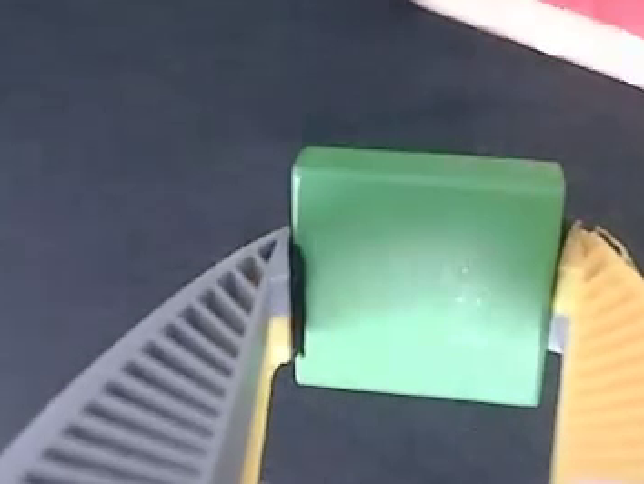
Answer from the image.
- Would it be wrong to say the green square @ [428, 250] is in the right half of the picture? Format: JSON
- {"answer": "no"}
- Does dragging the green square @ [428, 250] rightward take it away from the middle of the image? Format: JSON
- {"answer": "yes"}
